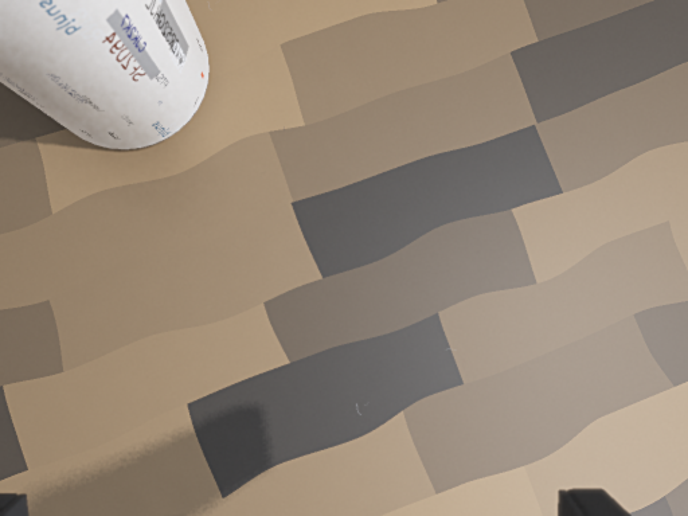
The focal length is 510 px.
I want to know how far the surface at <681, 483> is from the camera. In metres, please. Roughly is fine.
about 0.20 m
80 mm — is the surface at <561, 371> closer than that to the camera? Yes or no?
no
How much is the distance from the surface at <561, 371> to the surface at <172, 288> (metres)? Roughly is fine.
about 0.16 m
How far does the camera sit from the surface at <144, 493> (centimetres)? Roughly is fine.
about 19 cm
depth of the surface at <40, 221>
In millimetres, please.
about 203 mm
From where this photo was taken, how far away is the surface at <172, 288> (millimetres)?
about 203 mm
